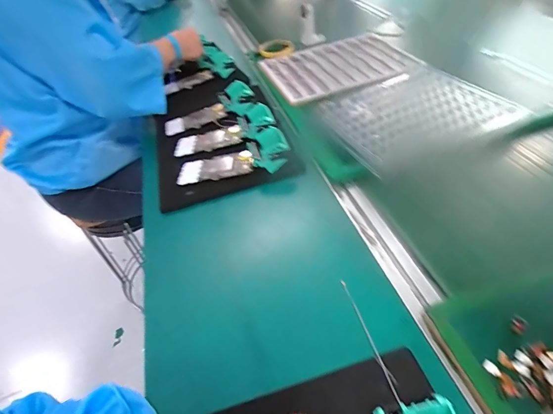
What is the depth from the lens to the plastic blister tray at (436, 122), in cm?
62.3
